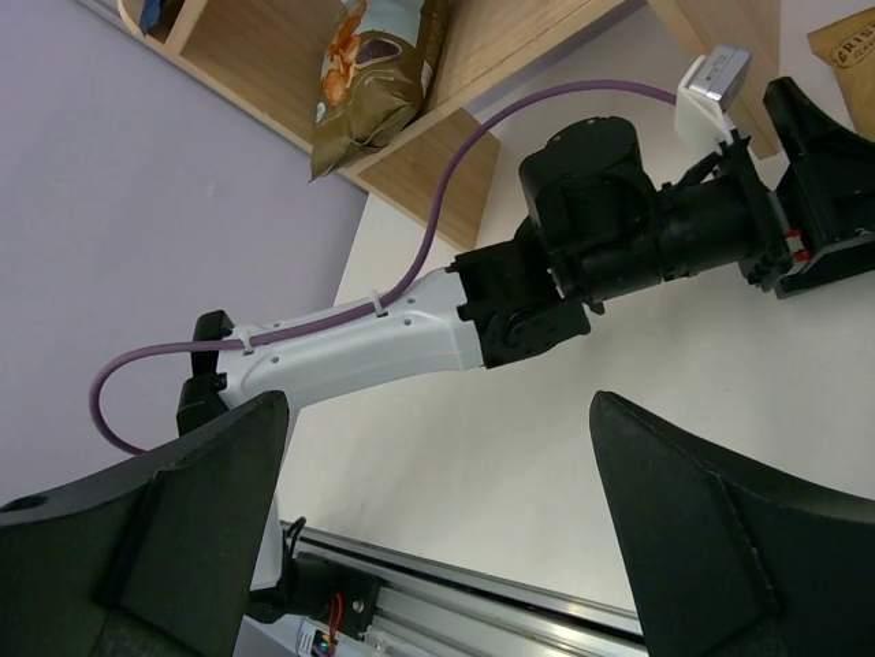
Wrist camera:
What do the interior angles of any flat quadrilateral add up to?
360 degrees
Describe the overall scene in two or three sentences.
A black and white robot arm with a purple cable reaches across a pale work surface, and two dark gripper fingers frame the bottom of the view. Wooden shelving holding a shiny brown snack bag stands at the top, with part of another brown packet at the right. A metal rail runs along the bottom, and a plain greyish-lilac surface fills the left side.
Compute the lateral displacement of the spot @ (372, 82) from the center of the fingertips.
Left: 61 mm.
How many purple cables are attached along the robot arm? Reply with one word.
One
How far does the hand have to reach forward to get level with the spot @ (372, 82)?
~410 mm.
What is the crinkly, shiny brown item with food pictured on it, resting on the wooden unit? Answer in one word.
Bag
